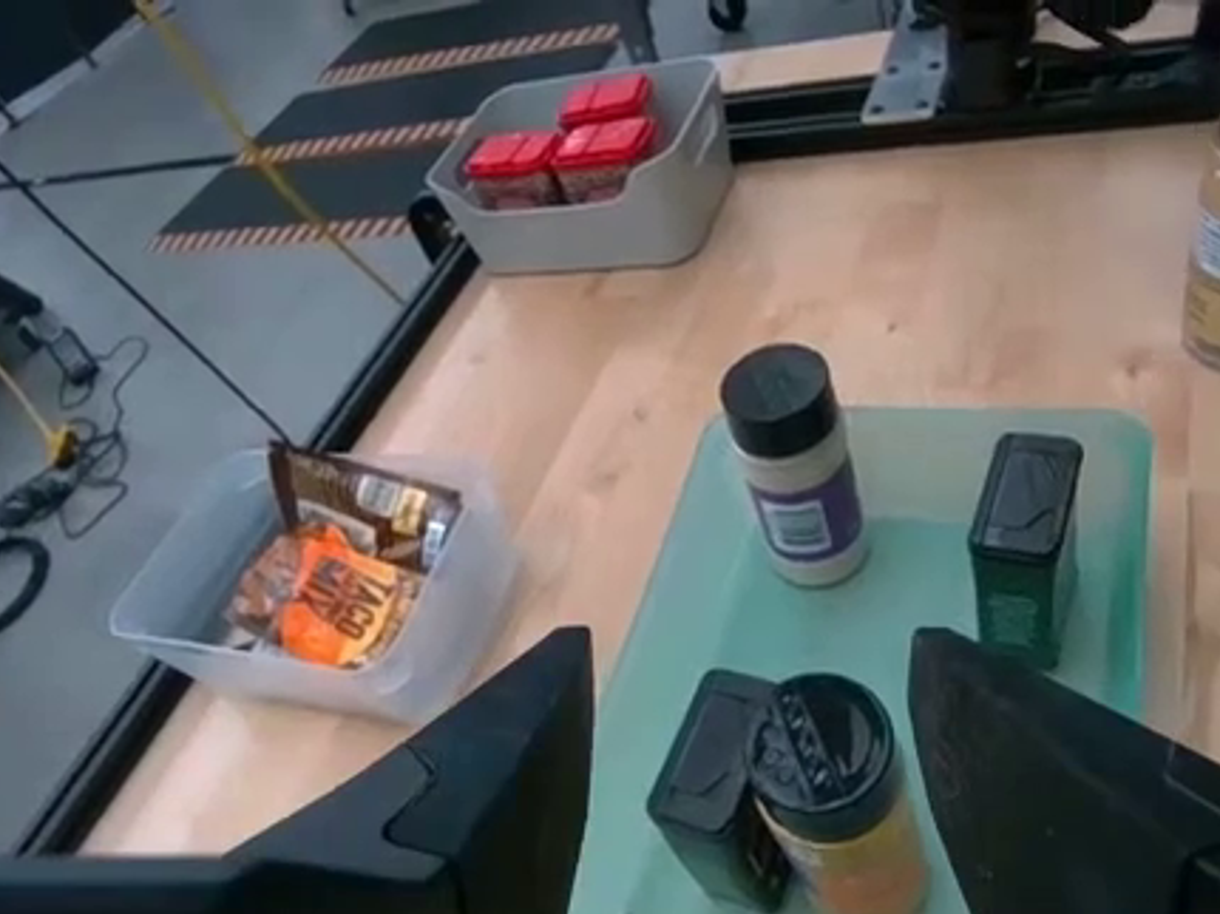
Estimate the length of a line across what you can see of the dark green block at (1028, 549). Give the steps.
Physical size ≈ 3.5 cm
Endpoints: (967, 545), (1072, 553)
Size in pixels = √((1072 − 967)² + (553 − 545)²) = 105 px
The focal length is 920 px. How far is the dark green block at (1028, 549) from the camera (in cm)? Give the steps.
Depth = focal length × physical size / size in pixels = 920 × 3.5 / 105 = 30.7 cm
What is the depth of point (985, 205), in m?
0.577
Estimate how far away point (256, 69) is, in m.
4.064
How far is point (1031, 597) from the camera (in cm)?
33.4
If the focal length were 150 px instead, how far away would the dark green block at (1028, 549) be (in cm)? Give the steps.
Depth = focal length × physical size / size in pixels = 150 × 3.5 / 105 = 5.0 cm
